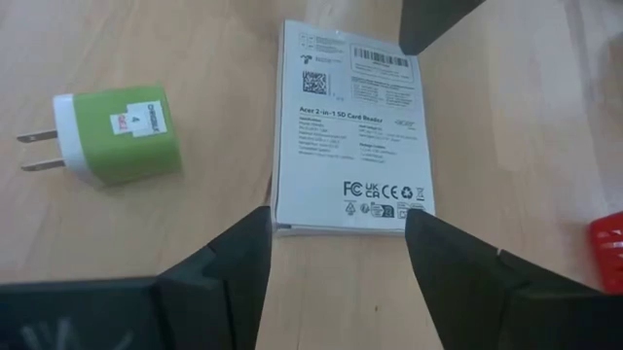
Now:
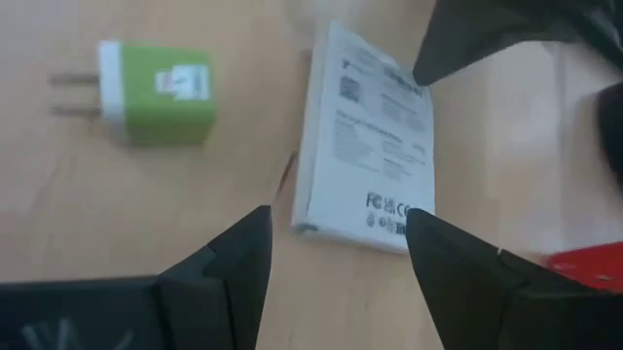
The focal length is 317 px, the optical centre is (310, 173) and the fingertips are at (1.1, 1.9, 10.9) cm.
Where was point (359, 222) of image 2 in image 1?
[338, 213]
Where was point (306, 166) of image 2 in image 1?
[277, 170]
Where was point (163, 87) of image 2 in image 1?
[119, 128]
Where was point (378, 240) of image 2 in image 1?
[362, 227]
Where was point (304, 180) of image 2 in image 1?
[274, 184]
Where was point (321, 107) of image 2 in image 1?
[282, 109]
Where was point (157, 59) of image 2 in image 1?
[109, 103]
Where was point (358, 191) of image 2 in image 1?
[333, 182]
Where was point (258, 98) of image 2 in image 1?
[229, 115]
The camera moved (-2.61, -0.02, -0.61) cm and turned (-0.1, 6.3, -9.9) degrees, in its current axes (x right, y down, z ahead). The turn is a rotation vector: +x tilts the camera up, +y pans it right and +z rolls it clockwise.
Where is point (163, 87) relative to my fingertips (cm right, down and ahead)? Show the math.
In image 1: (119, 128)
Lens distortion: small
Corrected for the turn = (119, 128) rotated by (0.1, -6.3, 9.9) degrees = (80, 86)
Disparity in x = 80 - 163 = -83 px
Pixels from centre = 80 - 310 = -230 px
Depth = (focal length · move right - pixels from centre · move ahead) / disparity = (317 · (-2.61) - (-230) · (-0.61)) / (-83) = (-827.37 - 140.3) / (-83) = -967.67 / (-83) = 11.7 cm
Right of the camera = (x - centre x) · depth / focal length = (163 - 310) · 11.7 / 317 = -5.4 cm
Down from the camera = (y - centre y) · depth / focal length = (87 - 173) · 11.7 / 317 = -3.2 cm
From the fingertips = (right, down, depth) - fingertips = (-5.4, -3.2, 11.7) - (1.1, 1.9, 10.9) = (-6.5, -5.1, 0.8) cm
Between the fingers? no
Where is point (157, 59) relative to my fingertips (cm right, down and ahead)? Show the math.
In image 1: (109, 103)
Lens distortion: small
Corrected for the turn = (109, 103) rotated by (0.1, -6.3, 9.9) degrees = (73, 58)
Disparity in x = 73 - 157 = -84 px
Pixels from centre = 73 - 310 = -237 px
Depth = (focal length · move right - pixels from centre · move ahead) / disparity = (317 · (-2.61) - (-237) · (-0.61)) / (-84) = (-827.37 - 144.57) / (-84) = -971.94 / (-84) = 11.6 cm
Right of the camera = (x - centre x) · depth / focal length = (157 - 310) · 11.6 / 317 = -5.6 cm
Down from the camera = (y - centre y) · depth / focal length = (59 - 173) · 11.6 / 317 = -4.2 cm
From the fingertips = (right, down, depth) - fingertips = (-5.6, -4.2, 11.6) - (1.1, 1.9, 10.9) = (-6.7, -6.1, 0.7) cm
Between the fingers? no
